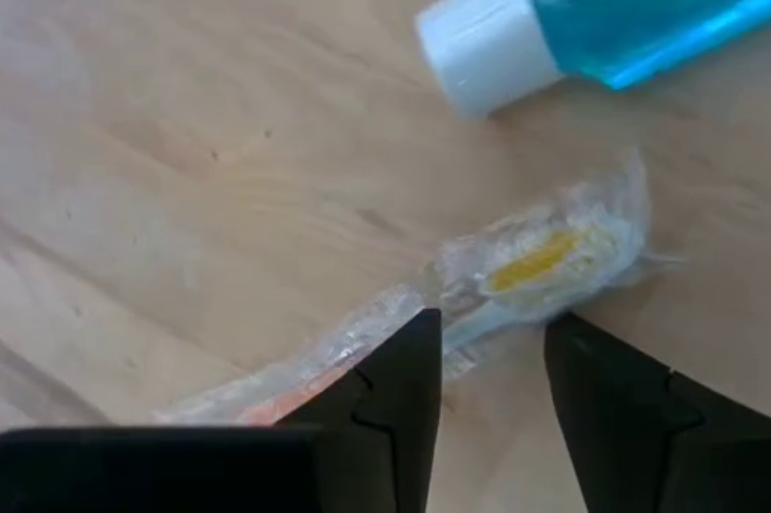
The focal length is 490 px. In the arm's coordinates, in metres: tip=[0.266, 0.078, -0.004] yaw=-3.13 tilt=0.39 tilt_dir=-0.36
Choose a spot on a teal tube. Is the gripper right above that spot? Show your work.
Teal tube: at (643, 23)
Spot straight below the gripper: (493, 327)
Error right in the image ≈ 0.027 m
Error up in the image ≈ 0.060 m
Image right, in the arm's axes = (cos(yaw), sin(yaw)) = (cos(-3.13), sin(-3.13)) = (-1.000, -0.012)
Image up, in the arm's axes = (-sin(yaw), cos(yaw)) = (0.012, -1.000)
Move = error right × image right + error up × image up = 0.027 × (-1.000, -0.012) + 0.060 × (0.012, -1.000) = (-0.026, -0.060) m
Goal = tip + move = (0.266, 0.078) + (-0.026, -0.060) = (0.240, 0.018) m
Distance to move = √((-0.026)² + (-0.060)²) = 0.065 m
Lined up (within 0.02 m)? 0.065 ≥ 0.02, so no
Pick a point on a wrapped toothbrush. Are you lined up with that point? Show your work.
Wrapped toothbrush: at (543, 256)
Spot straight below the gripper: (493, 327)
Error right in the image ≈ 0.010 m
Error up in the image ≈ 0.018 m
Image right, in the arm's axes = (cos(yaw), sin(yaw)) = (cos(-3.13), sin(-3.13)) = (-1.000, -0.012)
Image up, in the arm's axes = (-sin(yaw), cos(yaw)) = (0.012, -1.000)
Move = error right × image right + error up × image up = 0.010 × (-1.000, -0.012) + 0.018 × (0.012, -1.000) = (-0.010, -0.018) m
Goal = tip + move = (0.266, 0.078) + (-0.010, -0.018) = (0.256, 0.060) m
Distance to move = √((-0.010)² + (-0.018)²) = 0.021 m
Lined up (within 0.02 m)? 0.021 ≥ 0.02, so no
